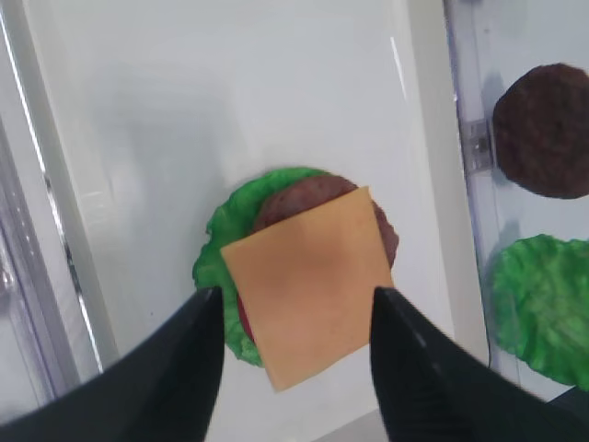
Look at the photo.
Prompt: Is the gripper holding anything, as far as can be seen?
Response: No, it doesn't appear to be holding anything

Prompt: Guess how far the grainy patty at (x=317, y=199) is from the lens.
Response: about 9.7 inches

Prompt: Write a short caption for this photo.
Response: Gripper above stacked toy-like burger ingredients

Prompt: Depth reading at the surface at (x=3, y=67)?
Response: about 8.7 inches

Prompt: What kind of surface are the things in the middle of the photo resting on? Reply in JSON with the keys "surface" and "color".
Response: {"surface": "flat tray or board with a raised rim", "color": "white"}

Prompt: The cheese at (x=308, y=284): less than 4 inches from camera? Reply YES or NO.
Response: NO

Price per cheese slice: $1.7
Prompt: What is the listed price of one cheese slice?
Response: $1.7

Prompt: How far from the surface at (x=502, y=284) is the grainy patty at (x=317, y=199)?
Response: about 7.6 inches

